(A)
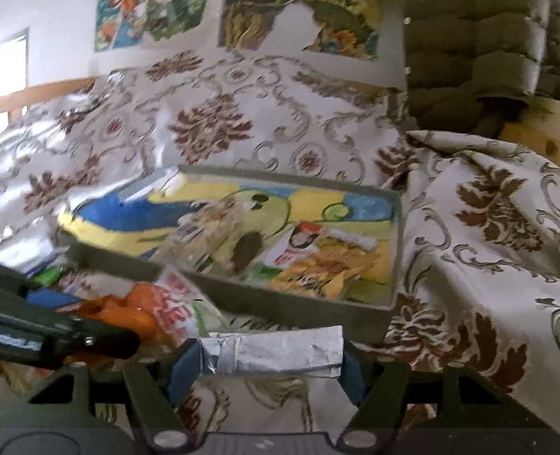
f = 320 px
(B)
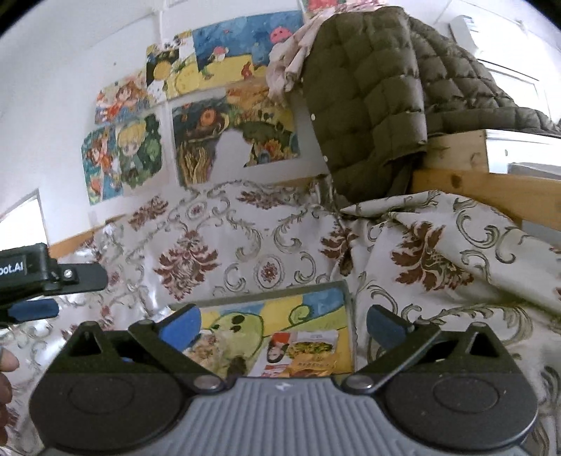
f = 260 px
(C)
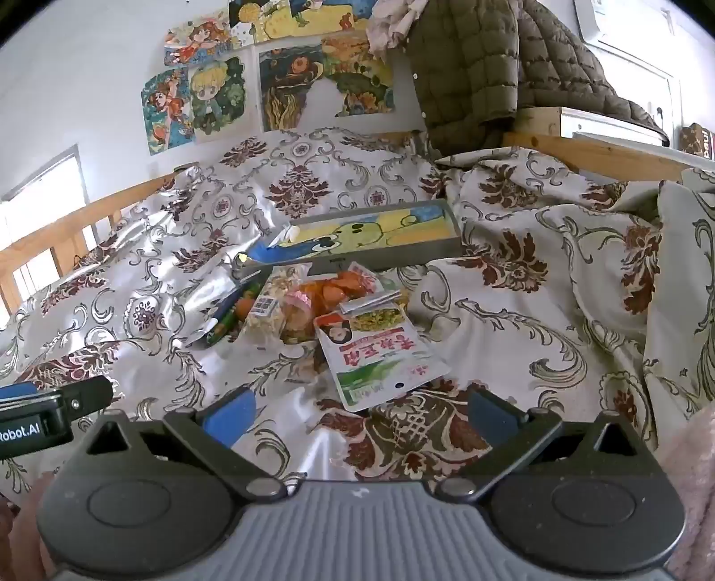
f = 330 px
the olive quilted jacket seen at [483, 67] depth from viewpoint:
63.0 cm
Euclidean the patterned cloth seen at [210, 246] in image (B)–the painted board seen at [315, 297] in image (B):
30.1 cm
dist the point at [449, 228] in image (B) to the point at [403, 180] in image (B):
28.3 cm
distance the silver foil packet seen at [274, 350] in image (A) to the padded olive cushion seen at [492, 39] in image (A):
63.0 cm
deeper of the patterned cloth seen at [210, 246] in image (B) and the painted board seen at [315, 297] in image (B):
the patterned cloth
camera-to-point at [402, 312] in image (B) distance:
29.9 cm
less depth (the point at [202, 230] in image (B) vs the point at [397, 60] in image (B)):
the point at [397, 60] in image (B)
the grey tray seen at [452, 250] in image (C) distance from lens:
45.5 cm
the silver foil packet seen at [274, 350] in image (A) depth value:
12.1 cm
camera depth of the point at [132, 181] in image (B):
104.2 cm
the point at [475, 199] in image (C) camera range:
61.3 cm
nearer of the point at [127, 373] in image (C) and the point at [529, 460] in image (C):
the point at [529, 460] in image (C)
